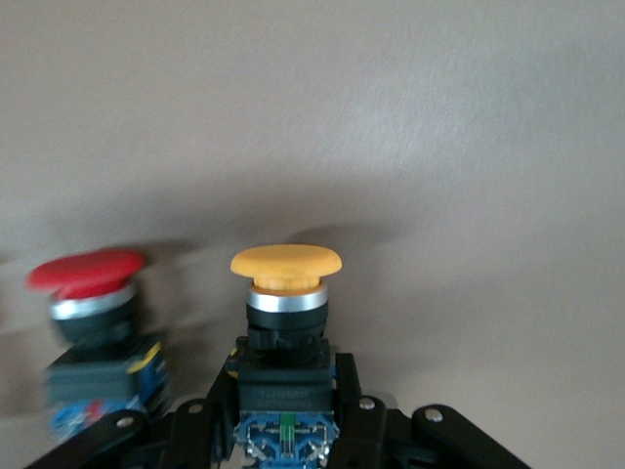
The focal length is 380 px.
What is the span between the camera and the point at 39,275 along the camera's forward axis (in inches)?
5.73

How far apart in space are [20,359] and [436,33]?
0.241 meters

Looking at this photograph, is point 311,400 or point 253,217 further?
point 253,217

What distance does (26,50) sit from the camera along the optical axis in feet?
0.518

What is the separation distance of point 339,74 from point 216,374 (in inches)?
5.78

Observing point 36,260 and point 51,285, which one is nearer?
point 51,285

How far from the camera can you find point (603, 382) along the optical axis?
0.174m

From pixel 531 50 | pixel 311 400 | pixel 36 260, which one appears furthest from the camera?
pixel 36 260

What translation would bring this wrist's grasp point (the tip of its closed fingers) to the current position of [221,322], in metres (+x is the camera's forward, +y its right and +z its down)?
(0.012, -0.033, -0.019)

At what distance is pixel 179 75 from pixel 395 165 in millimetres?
99

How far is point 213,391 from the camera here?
12.9cm

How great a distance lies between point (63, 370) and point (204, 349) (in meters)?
0.056

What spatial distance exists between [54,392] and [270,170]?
0.121 metres

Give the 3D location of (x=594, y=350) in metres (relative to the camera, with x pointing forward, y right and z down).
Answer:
(0.172, 0.128, 0.052)

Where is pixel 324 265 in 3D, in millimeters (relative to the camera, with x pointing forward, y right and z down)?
(134, 3, 10)

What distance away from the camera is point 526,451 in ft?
0.595

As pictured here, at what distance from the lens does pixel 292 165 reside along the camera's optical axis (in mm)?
162

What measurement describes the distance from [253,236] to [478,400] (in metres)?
0.130

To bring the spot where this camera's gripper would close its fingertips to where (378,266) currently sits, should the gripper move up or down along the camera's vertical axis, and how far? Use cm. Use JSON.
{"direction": "up", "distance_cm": 4.6}

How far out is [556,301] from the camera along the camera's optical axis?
0.169 meters

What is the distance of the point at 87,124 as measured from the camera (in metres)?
0.162

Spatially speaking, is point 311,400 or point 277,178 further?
point 277,178

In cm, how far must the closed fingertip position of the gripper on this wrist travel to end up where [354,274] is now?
5.2

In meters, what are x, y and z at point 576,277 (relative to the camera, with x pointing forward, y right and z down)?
(0.167, 0.117, 0.019)

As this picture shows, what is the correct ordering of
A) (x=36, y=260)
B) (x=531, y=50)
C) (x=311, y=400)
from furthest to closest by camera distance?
(x=36, y=260)
(x=531, y=50)
(x=311, y=400)

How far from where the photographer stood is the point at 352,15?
152 millimetres

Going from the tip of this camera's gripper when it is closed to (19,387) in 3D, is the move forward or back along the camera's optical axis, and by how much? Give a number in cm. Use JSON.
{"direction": "forward", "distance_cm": 2.0}
